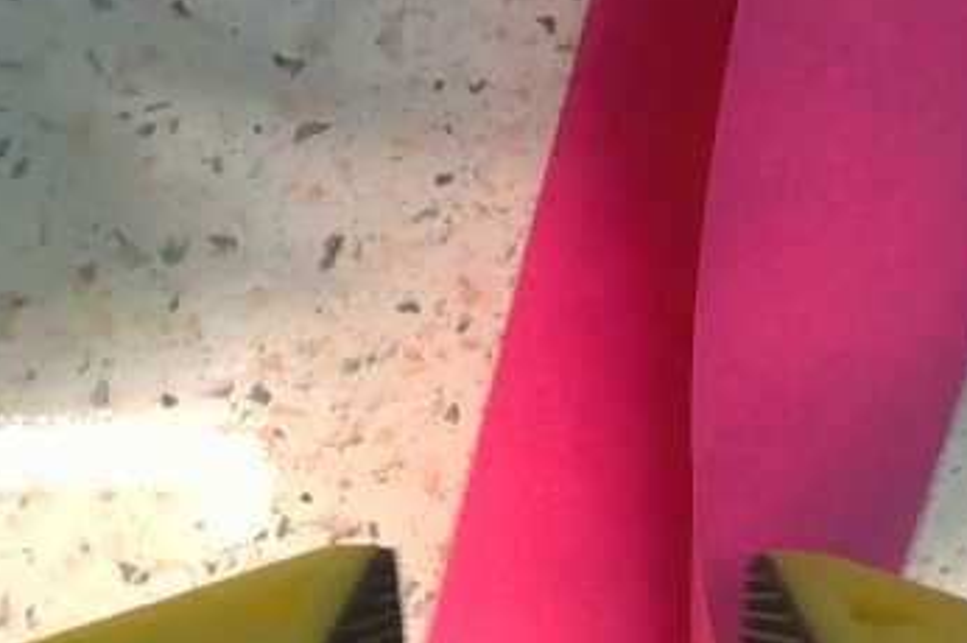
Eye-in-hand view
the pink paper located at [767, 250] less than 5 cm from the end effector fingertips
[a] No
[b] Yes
a
